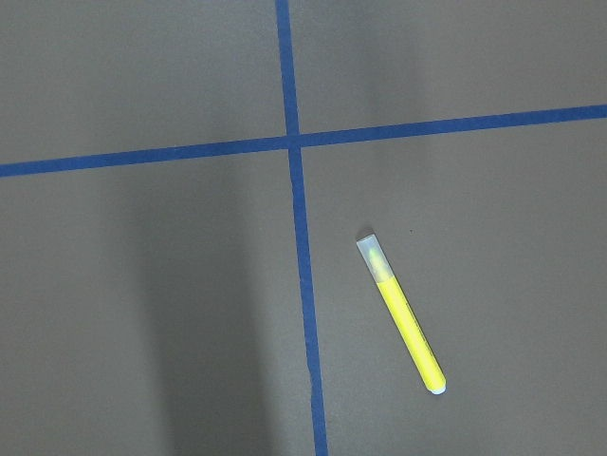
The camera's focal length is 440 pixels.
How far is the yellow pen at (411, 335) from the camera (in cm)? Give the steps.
Real size ≈ 13.6 cm
Edge pixels: (364, 237), (440, 393)
Apparent size = √((440 − 364)² + (393 − 237)²) = 174 px
Depth = focal length × real size / apparent size = 440 × 13.6 / 174 = 34.4 cm
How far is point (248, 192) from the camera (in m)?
0.349
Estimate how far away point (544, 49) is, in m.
0.337
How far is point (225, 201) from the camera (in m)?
0.350
